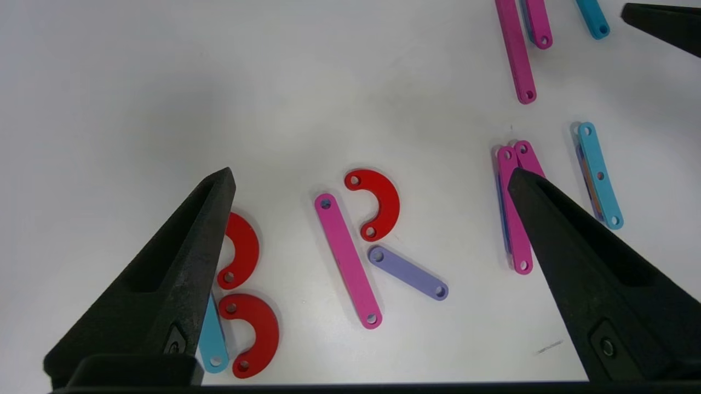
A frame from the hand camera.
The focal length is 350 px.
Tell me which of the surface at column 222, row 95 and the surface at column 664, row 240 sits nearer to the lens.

Between the surface at column 222, row 95 and the surface at column 664, row 240, the lens is nearest to the surface at column 222, row 95.

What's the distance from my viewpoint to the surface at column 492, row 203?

The surface at column 492, row 203 lies at roughly 361 millimetres from the camera.

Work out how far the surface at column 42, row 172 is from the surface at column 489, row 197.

The straight-line distance between the surface at column 42, row 172 and the surface at column 489, row 197 is 407 millimetres.

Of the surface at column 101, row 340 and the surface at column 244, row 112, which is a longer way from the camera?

In terms of distance to the camera, between the surface at column 101, row 340 and the surface at column 244, row 112 the larger belongs to the surface at column 244, row 112.

